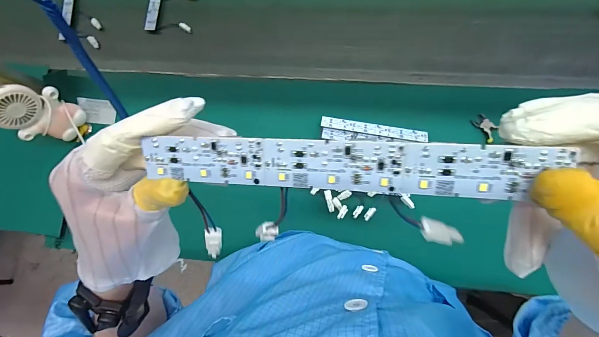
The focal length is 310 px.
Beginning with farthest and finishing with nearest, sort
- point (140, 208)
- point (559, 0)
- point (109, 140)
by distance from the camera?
point (559, 0) → point (140, 208) → point (109, 140)

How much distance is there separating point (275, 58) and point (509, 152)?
0.57m

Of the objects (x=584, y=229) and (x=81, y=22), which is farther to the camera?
(x=81, y=22)

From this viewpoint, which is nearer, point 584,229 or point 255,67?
point 584,229

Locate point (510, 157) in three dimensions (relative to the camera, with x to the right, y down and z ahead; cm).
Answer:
(8.6, -0.5, 13.2)

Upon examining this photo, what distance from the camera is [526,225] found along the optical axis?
155 millimetres

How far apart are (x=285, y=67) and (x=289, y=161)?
52.0 centimetres

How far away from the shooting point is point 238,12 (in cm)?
63.9

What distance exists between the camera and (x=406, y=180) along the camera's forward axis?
0.14 metres

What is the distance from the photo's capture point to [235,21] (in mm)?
638

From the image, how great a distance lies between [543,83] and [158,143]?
0.66 metres

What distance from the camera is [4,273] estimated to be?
149.1cm

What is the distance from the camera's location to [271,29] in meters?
0.63

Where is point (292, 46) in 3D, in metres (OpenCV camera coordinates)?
(-0.016, -0.248, 0.632)

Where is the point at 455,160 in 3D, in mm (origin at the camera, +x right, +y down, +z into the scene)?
(66, -4, 136)

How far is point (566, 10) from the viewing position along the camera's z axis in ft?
1.97

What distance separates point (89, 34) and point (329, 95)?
535 mm

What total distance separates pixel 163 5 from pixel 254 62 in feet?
0.78

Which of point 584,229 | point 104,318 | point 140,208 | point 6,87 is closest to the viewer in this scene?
point 584,229

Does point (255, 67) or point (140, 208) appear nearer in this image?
point (140, 208)

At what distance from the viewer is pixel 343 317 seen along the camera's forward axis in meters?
0.24

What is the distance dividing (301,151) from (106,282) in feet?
0.53

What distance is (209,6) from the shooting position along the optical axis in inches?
25.23
